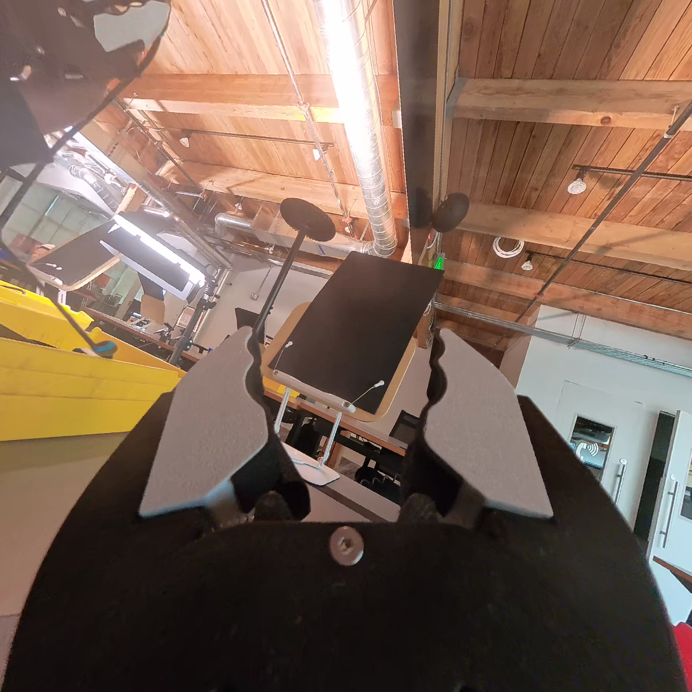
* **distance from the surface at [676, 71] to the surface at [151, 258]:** 10 ft
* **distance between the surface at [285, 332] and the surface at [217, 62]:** 12 ft
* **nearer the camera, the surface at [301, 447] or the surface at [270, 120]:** The surface at [301, 447]
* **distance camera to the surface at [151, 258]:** 3 ft
